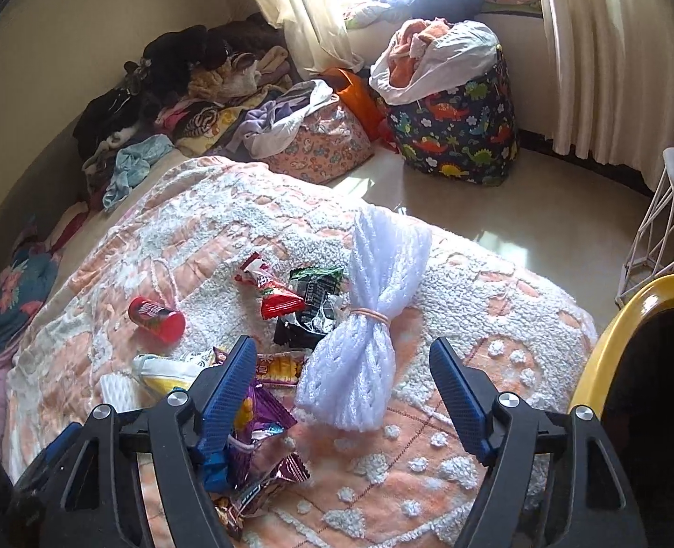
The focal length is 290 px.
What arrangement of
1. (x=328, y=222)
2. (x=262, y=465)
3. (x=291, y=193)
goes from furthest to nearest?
(x=291, y=193) → (x=328, y=222) → (x=262, y=465)

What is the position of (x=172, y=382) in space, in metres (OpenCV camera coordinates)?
(-0.122, 0.081, 0.176)

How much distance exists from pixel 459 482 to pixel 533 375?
8.1 cm

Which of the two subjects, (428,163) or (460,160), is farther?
(428,163)

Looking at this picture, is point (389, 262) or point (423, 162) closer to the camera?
point (389, 262)

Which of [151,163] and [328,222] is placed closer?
[328,222]

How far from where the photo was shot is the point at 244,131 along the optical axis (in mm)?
1134

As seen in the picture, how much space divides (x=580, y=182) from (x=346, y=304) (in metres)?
1.18

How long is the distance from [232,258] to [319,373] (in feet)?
0.59

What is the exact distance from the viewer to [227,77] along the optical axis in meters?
1.18

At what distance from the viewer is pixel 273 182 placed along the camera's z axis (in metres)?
0.38

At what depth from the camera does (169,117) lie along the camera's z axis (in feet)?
3.83

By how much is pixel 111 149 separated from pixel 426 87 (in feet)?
4.88

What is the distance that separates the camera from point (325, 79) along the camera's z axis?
120.3cm

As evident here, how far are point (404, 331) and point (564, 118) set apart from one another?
41.40 inches

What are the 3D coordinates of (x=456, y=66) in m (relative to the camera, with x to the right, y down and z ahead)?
(0.349, -0.611, 0.625)

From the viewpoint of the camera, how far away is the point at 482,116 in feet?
2.41

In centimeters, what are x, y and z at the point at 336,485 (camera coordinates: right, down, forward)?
(-0.1, 12.4, 13.4)

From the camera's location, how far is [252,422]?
137mm

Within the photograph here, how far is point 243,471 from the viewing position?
0.14 metres

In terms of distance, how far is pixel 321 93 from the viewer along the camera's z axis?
1123 millimetres

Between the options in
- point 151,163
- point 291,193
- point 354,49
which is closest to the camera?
point 291,193

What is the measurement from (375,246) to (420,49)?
866 millimetres
